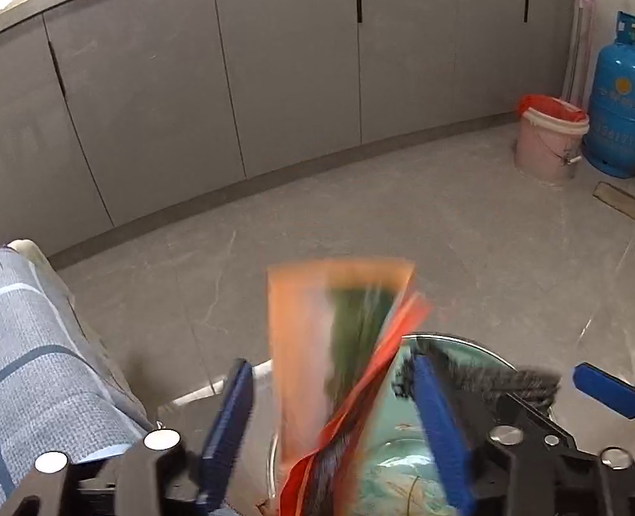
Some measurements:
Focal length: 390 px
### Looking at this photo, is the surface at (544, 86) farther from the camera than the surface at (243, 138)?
yep

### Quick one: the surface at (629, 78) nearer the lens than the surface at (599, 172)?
yep

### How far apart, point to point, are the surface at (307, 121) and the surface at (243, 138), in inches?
8.0 inches

